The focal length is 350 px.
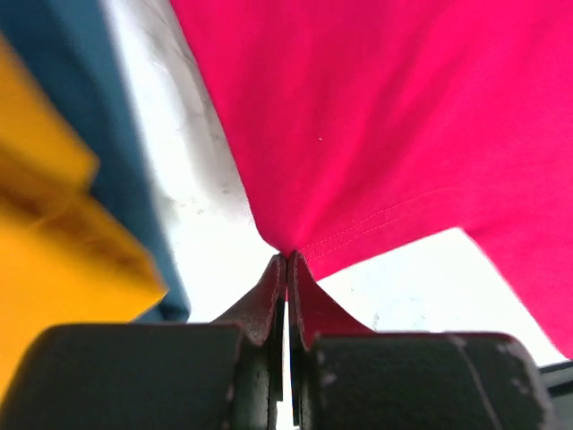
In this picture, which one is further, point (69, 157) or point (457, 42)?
point (457, 42)

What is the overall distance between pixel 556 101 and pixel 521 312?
14.2 cm

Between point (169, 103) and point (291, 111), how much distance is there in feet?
0.192

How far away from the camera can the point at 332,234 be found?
7.65 inches

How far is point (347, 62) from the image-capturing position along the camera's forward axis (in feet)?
0.525

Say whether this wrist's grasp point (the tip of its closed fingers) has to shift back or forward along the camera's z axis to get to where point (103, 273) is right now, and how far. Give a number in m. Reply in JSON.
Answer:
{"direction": "back", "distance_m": 0.022}

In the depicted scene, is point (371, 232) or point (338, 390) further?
point (371, 232)

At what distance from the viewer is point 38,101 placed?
11.6cm

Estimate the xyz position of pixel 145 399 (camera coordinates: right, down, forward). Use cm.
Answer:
(-1.3, 1.6, 3.0)

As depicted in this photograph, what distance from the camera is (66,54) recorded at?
148mm

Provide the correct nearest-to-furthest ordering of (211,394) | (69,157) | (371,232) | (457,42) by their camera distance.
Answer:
(211,394) < (69,157) < (457,42) < (371,232)

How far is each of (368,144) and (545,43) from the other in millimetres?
92

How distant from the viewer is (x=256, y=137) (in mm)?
171

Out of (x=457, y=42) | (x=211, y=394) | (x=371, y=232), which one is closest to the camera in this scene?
(x=211, y=394)

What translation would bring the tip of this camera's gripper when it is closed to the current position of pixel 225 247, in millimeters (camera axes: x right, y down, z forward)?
(-37, -1, 53)

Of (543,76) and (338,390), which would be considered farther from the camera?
(543,76)

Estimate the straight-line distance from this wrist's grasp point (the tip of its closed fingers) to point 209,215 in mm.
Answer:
65

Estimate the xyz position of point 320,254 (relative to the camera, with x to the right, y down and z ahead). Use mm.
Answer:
(16, 22, 200)

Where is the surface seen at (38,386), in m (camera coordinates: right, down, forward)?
(-0.022, 0.015, 0.031)

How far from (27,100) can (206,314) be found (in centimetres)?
15.1

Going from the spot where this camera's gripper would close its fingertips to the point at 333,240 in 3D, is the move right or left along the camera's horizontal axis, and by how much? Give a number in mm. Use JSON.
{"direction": "right", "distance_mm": 25}

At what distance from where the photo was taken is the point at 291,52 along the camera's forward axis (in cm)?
15.7

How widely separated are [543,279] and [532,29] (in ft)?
0.501

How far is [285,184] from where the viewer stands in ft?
0.582

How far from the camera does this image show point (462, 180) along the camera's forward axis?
192 millimetres

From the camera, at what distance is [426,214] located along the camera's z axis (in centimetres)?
20.1

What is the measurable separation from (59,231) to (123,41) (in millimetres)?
90
